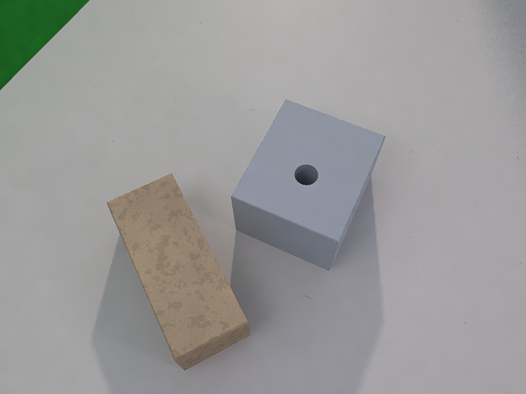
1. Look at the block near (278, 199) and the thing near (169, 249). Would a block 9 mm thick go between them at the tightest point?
Yes.
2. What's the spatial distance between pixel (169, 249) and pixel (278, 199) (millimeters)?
59 mm.
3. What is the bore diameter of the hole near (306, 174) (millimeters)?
12 mm.
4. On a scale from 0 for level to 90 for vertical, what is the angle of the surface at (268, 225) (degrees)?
90°.
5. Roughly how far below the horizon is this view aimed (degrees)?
63°.
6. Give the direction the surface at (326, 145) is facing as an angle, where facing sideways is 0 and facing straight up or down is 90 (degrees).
90°.
